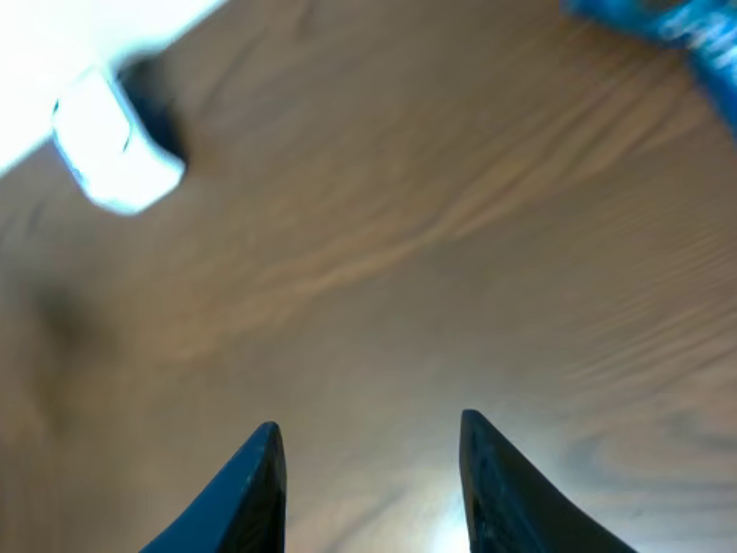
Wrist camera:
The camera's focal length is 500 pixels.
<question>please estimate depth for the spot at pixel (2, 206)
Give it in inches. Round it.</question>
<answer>About 26 in</answer>
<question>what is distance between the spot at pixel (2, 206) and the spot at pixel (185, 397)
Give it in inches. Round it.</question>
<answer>About 16 in</answer>
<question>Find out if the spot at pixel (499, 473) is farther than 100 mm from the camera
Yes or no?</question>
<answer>No</answer>
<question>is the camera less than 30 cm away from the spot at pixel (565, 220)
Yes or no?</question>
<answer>No</answer>
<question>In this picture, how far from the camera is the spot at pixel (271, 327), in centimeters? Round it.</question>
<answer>About 49 cm</answer>
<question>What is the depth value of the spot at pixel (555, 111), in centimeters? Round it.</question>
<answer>About 40 cm</answer>
